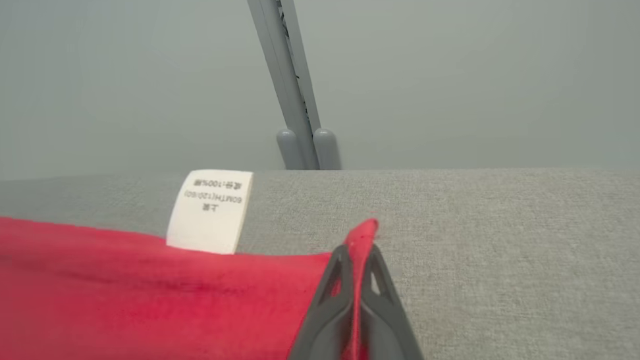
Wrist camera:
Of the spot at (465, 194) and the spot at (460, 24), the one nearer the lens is the spot at (465, 194).
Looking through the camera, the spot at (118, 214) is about 26.8 centimeters away.
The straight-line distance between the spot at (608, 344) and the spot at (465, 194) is 12.2 centimeters.
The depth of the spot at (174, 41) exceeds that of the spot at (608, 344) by 43.5 centimeters.
